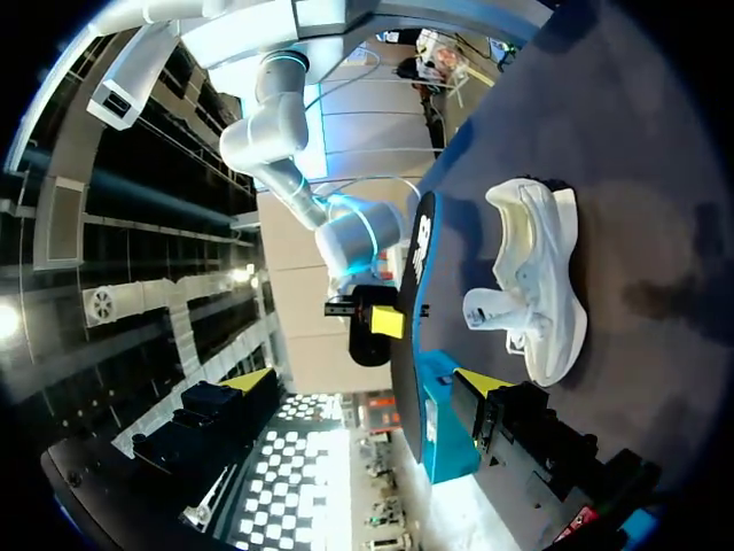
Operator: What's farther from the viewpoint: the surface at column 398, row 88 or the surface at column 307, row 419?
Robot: the surface at column 307, row 419
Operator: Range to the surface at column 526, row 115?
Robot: about 0.26 m
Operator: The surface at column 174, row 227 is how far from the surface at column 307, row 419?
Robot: about 5.19 m
